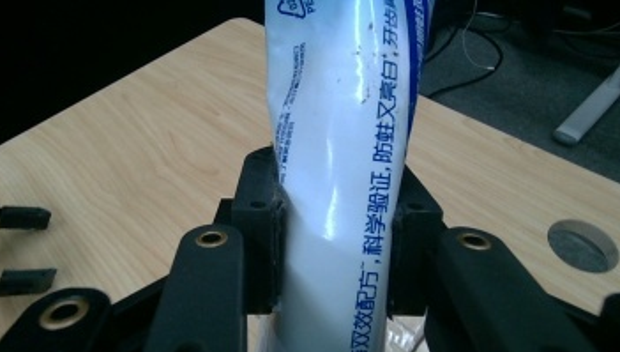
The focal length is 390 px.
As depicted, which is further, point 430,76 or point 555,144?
point 430,76

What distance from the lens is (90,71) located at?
734 millimetres

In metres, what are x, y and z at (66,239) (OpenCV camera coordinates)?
(-0.236, 0.062, 0.359)

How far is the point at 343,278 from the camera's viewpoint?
3.04 inches

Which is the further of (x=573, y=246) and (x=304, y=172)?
(x=573, y=246)

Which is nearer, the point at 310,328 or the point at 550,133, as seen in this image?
the point at 310,328

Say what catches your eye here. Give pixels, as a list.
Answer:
- tube (348,87)

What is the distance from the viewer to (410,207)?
0.261 ft

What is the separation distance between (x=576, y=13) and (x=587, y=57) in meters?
0.294

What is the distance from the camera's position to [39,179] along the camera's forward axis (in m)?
0.413

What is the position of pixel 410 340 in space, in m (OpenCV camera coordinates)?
(0.072, 0.118, 0.283)

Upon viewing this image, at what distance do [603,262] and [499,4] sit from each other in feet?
5.780

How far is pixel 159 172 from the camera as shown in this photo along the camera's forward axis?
1.338ft

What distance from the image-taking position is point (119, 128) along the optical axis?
0.460 m

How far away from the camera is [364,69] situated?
7.1cm

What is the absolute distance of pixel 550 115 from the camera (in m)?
1.327

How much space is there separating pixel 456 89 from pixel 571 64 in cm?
45.6

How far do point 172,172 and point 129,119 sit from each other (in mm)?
120
